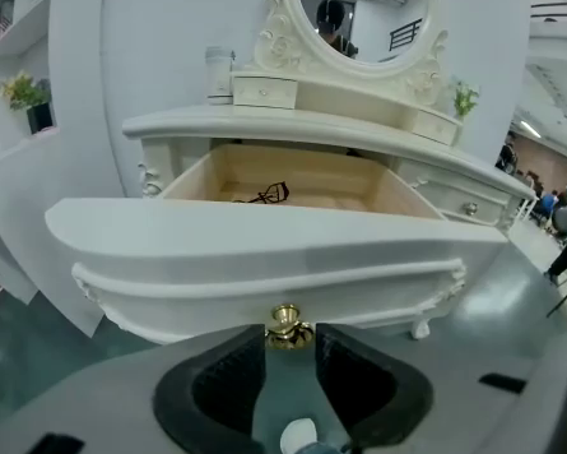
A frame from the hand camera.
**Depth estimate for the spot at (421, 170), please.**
30.4 cm

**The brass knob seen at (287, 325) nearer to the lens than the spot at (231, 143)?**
yes

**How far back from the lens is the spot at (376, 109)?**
54.2 cm

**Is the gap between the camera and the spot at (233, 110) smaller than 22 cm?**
no

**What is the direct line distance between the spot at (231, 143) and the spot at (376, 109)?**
51.9 cm

